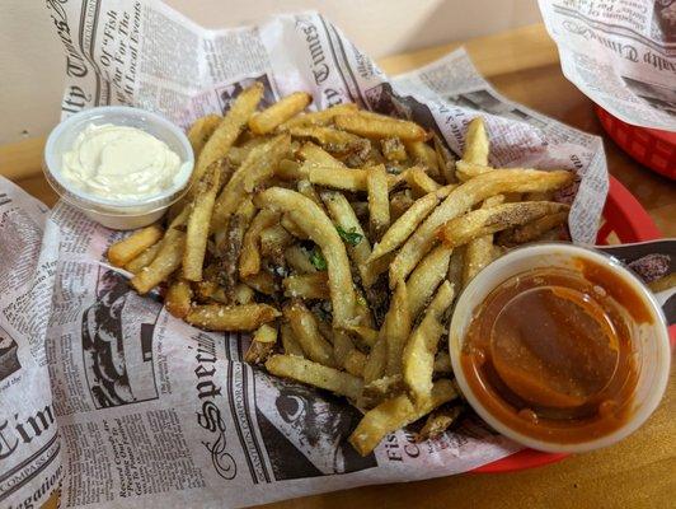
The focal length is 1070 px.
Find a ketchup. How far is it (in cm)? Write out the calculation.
Position in the image: (557, 353)
Edge pixels: (498, 419), (620, 279)
Size in pixels = √((620 − 498)² + (419 − 279)²) = 186 px
True size ≈ 6.4 cm
Distance = focal length × true size / size in pixels = 1070 × 6.4 / 186 = 36.8 cm
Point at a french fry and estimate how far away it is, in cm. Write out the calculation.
Position in the image: (466, 202)
Edge pixels: (390, 267), (566, 171)
Size in pixels = √((566 − 390)² + (267 − 171)²) = 200 px
True size ≈ 7.5 cm
Distance = focal length × true size / size in pixels = 1070 × 7.5 / 200 = 40.1 cm
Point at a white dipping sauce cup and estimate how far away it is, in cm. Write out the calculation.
Position in the image: (642, 337)
Edge pixels: (469, 284), (665, 388)
Size in pixels = √((665 − 469)² + (388 − 284)²) = 222 px
True size ≈ 7.7 cm
Distance = focal length × true size / size in pixels = 1070 × 7.7 / 222 = 37.1 cm
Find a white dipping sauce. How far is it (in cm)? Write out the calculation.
Position in the image: (120, 163)
Edge pixels: (64, 157), (179, 168)
Size in pixels = √((179 − 64)² + (168 − 157)²) = 116 px
True size ≈ 4.6 cm
Distance = focal length × true size / size in pixels = 1070 × 4.6 / 116 = 42.4 cm
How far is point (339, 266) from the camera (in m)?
0.39
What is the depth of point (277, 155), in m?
0.42
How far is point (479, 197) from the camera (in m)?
0.40
